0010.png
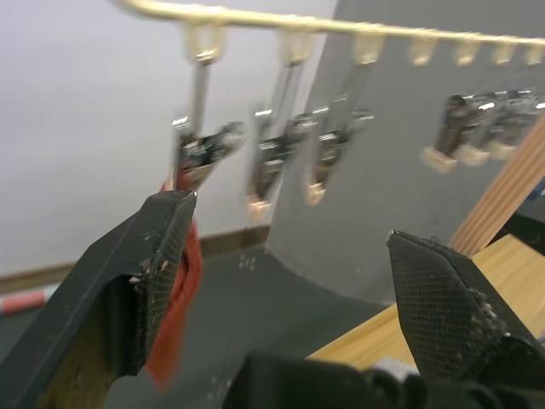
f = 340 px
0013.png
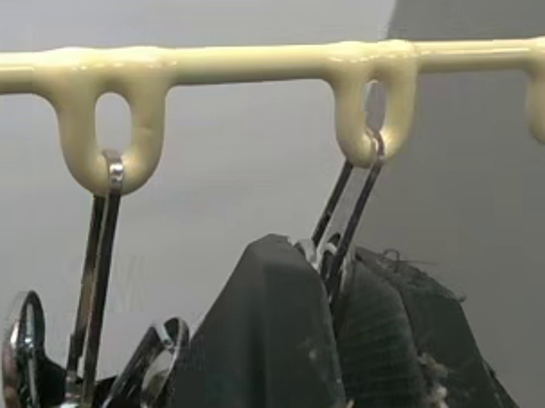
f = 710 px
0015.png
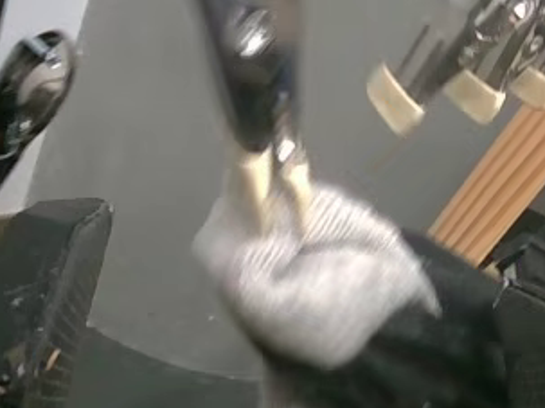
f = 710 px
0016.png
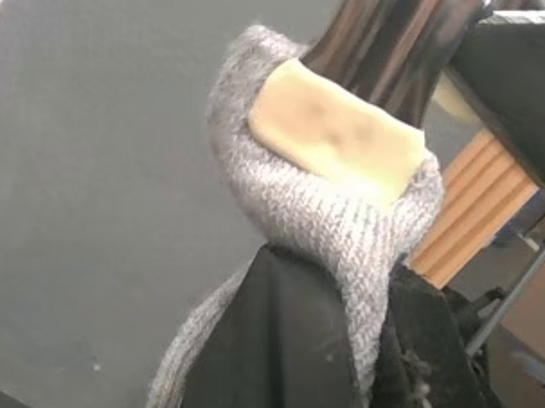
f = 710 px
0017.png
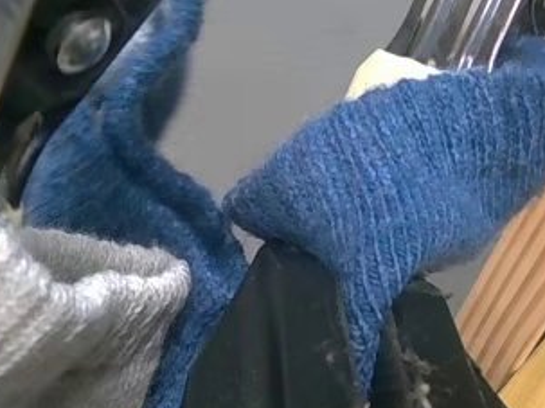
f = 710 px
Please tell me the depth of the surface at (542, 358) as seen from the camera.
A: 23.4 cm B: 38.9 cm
B
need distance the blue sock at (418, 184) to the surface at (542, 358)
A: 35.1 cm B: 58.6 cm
A
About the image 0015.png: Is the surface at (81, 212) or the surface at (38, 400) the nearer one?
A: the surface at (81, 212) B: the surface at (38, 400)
B
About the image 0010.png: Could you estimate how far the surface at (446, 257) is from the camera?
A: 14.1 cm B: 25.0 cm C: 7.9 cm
C
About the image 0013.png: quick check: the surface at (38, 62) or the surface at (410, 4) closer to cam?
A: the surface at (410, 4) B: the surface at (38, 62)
B
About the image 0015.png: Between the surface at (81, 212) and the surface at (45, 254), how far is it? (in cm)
1.2 cm
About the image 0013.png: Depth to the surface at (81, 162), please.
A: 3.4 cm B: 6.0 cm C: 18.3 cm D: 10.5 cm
D
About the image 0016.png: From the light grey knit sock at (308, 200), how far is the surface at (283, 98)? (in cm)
1.3 cm
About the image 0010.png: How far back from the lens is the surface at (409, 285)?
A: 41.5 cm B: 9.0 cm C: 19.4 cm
B
